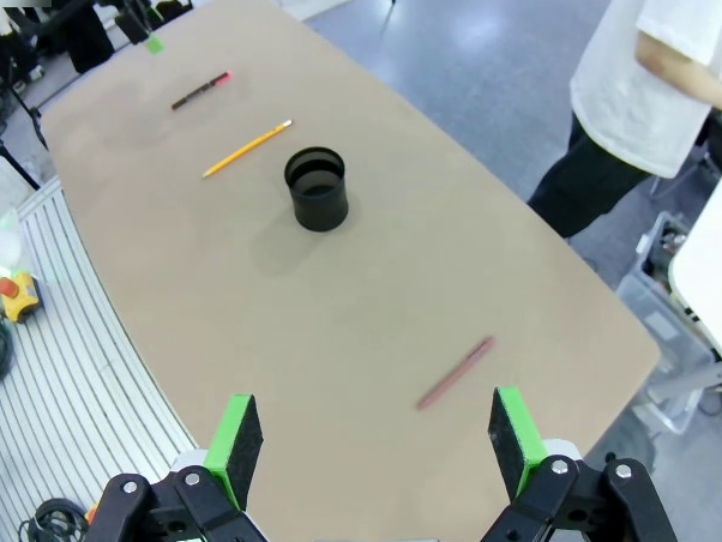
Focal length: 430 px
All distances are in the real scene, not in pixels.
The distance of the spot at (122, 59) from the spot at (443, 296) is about 88.9 cm.
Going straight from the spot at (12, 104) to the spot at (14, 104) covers 2.7 cm.
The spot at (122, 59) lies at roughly 83.2 cm from the camera.
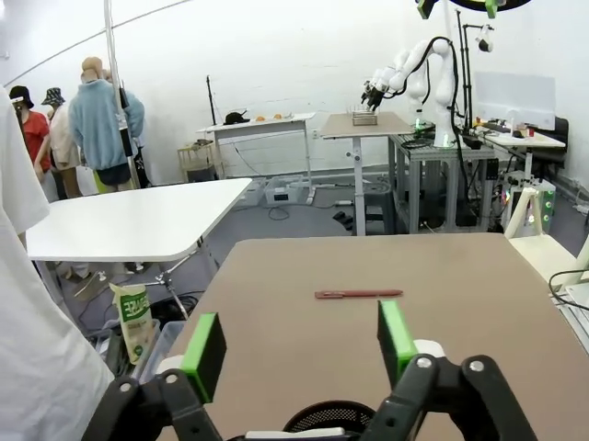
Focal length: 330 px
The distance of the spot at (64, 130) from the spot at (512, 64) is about 520.0 cm.
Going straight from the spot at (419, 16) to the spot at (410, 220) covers 264.2 cm.
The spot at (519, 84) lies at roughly 176.9 cm from the camera.
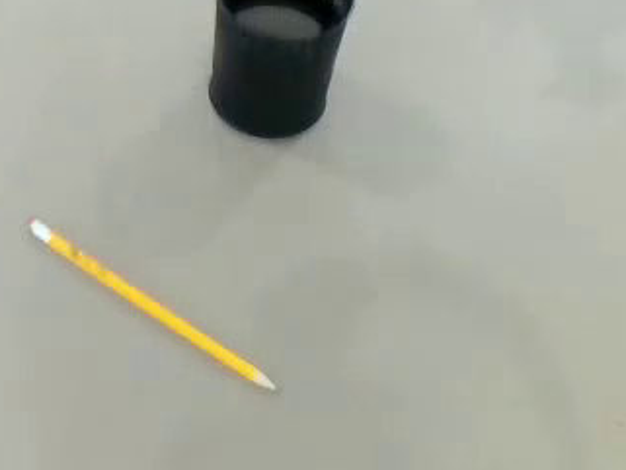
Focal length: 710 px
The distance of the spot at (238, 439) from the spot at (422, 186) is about 21.2 cm.
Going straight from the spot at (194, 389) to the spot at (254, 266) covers 8.6 cm.
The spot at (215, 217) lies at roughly 44.7 cm from the camera.
